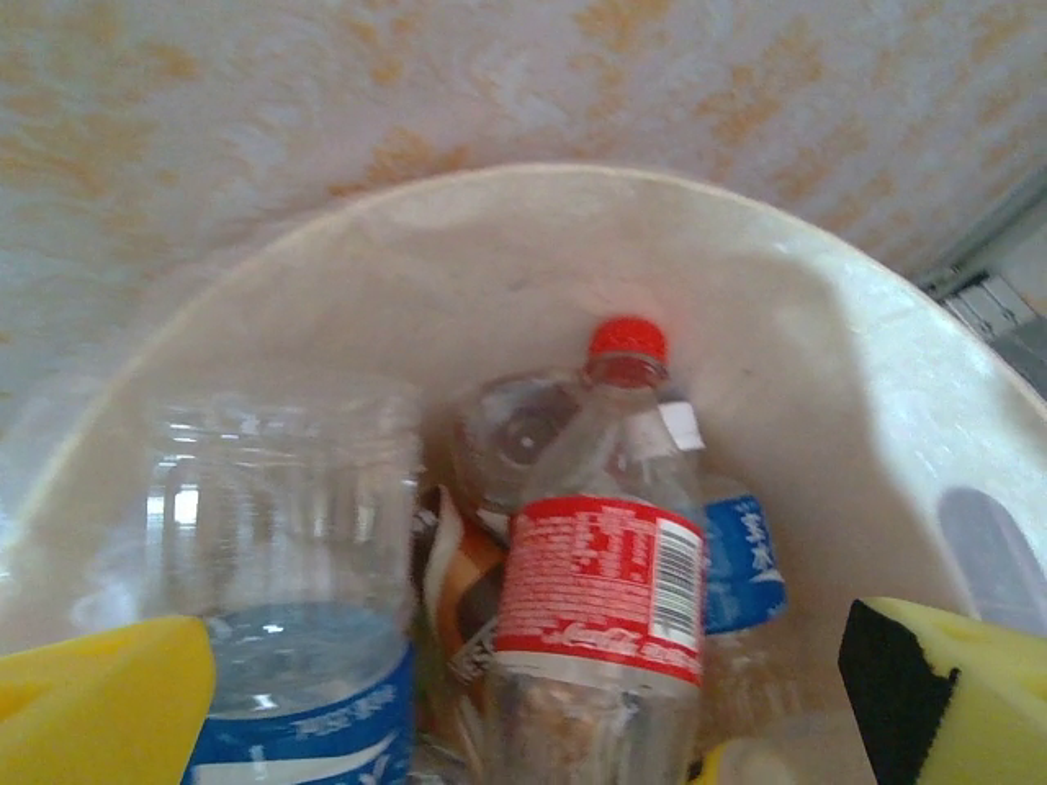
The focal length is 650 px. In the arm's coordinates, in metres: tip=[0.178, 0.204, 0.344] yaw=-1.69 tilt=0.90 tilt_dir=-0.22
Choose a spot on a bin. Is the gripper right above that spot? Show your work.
Bin: at (818, 360)
Spot straight below the gripper: (482, 666)
Error right in the image: about 0.110 m
Error up in the image: about 0.094 m
Image right, in the arm's axes = (cos(yaw), sin(yaw)) = (cos(-1.69), sin(-1.69)) = (-0.119, -0.993)
Image up, in the arm's axes = (-sin(yaw), cos(yaw)) = (0.993, -0.119)
Move = error right * image right + error up * image up = 0.110 * (-0.119, -0.993) + 0.094 * (0.993, -0.119) = (0.080, -0.120) m
Target = tip + move = (0.178, 0.204) + (0.080, -0.120) = (0.258, 0.084) m
Length of the move = sqrt(0.080^2 + (-0.120)^2) = 0.144 m
Lined up (within 0.02 m)? 0.144 >= 0.02, so no
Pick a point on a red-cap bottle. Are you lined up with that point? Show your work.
Red-cap bottle: at (606, 556)
Spot straight below the gripper: (482, 666)
Error right in the image: about 0.033 m
Error up in the image: about 0.028 m
Image right, in the arm's axes = (cos(yaw), sin(yaw)) = (cos(-1.69), sin(-1.69)) = (-0.119, -0.993)
Image up, in the arm's axes = (-sin(yaw), cos(yaw)) = (0.993, -0.119)
Move = error right * image right + error up * image up = 0.033 * (-0.119, -0.993) + 0.028 * (0.993, -0.119) = (0.024, -0.036) m
Target = tip + move = (0.178, 0.204) + (0.024, -0.036) = (0.202, 0.168) m
Length of the move = sqrt(0.024^2 + (-0.036)^2) = 0.043 m
Lined up (within 0.02 m)? 0.043 >= 0.02, so no
